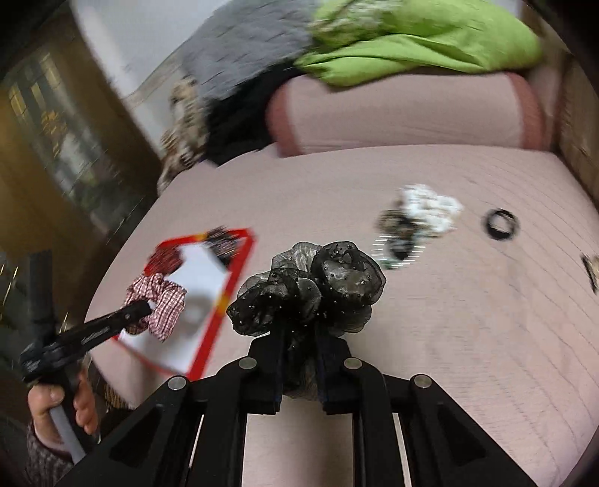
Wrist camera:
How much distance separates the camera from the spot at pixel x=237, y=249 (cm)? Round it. Maybe 37 centimetres.
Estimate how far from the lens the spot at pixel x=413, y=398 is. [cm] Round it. The depth is 6 centimetres.
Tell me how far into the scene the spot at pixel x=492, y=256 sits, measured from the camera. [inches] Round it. 9 inches or so.
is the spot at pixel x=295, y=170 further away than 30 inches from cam no
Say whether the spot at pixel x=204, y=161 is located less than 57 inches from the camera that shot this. yes
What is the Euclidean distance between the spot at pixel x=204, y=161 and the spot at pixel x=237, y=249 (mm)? approx 634 millimetres
